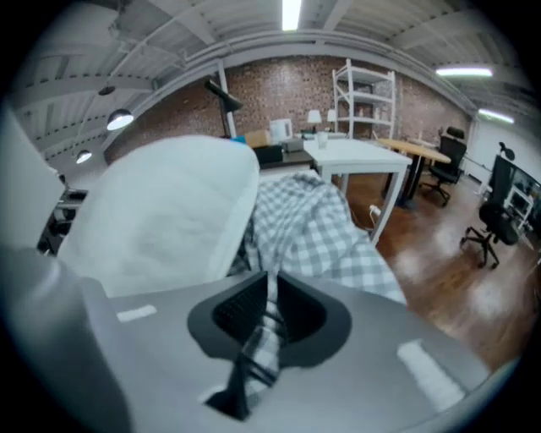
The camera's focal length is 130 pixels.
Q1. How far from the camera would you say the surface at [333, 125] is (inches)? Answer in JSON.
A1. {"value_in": 85.5}

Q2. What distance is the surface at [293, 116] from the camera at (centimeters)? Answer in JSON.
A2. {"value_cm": 220.9}

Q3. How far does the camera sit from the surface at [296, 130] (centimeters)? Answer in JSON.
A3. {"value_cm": 237.2}

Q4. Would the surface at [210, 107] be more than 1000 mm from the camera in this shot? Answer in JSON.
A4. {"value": true}

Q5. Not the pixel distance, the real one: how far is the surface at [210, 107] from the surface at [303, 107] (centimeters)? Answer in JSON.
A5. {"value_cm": 197.1}

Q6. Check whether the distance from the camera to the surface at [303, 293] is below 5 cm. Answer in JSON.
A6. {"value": false}

